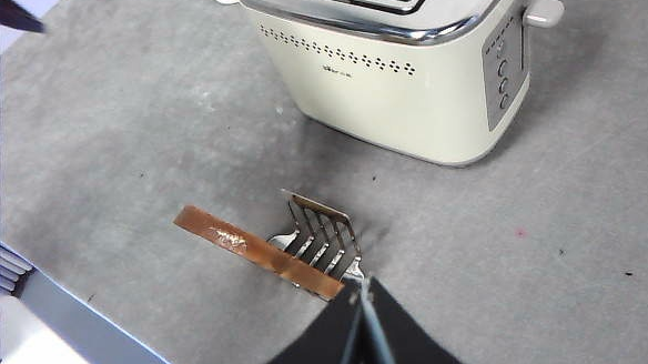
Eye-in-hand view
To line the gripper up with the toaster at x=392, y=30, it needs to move 2.1 cm right.
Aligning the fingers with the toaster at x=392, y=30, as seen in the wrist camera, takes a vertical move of 5.2 cm up.
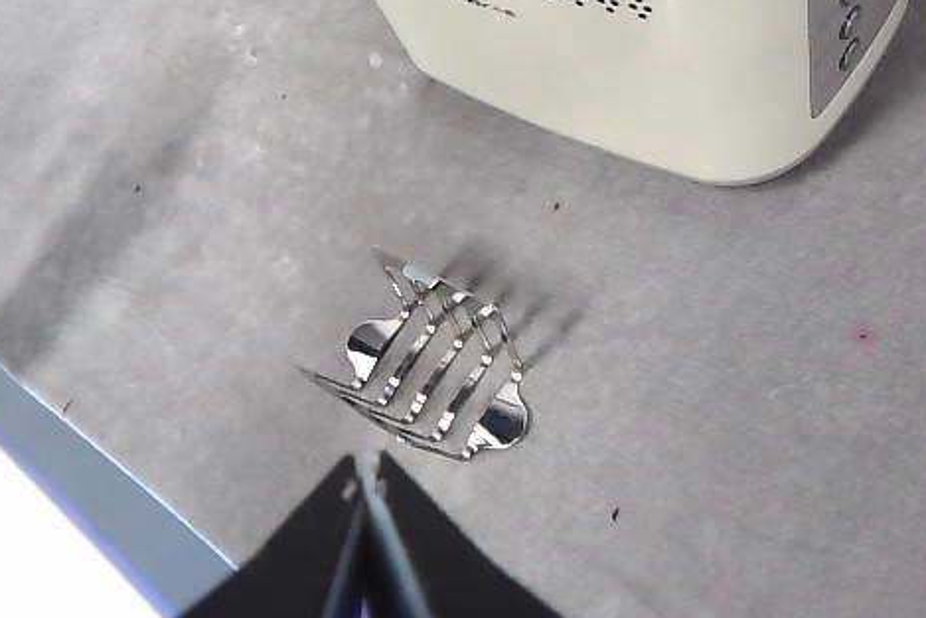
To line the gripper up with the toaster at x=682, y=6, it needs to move 11.0 cm right.
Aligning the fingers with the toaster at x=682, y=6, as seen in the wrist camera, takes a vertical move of 5.6 cm up.
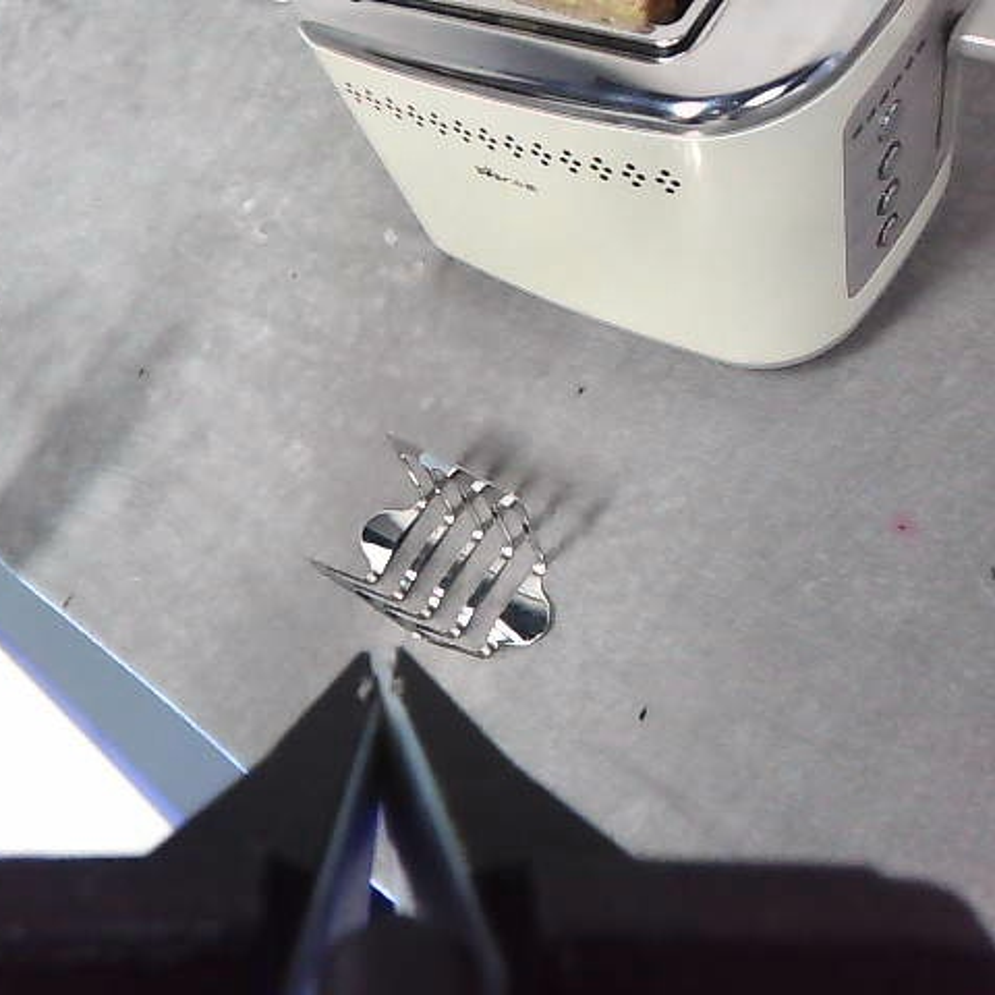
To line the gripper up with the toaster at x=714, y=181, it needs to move 11.0 cm right.
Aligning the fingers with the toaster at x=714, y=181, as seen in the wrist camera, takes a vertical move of 5.6 cm up.
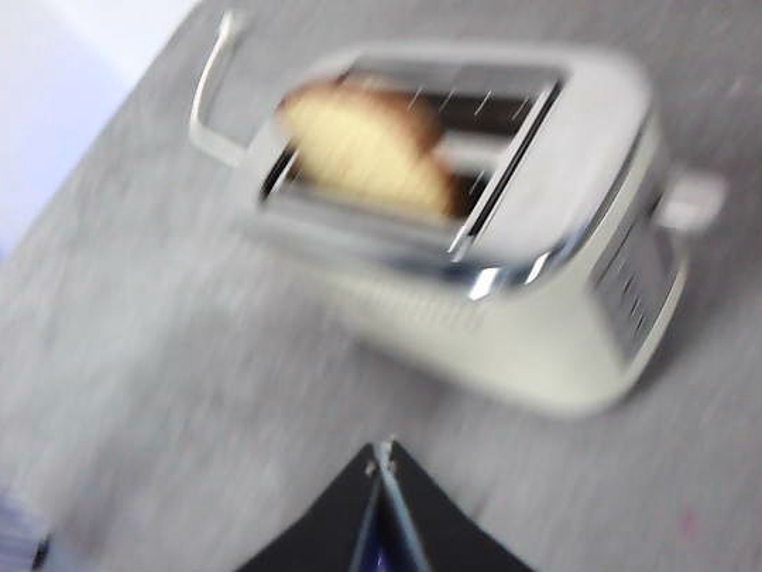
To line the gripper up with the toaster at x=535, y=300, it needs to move 7.0 cm right.
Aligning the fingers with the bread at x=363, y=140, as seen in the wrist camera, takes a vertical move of 4.8 cm up.
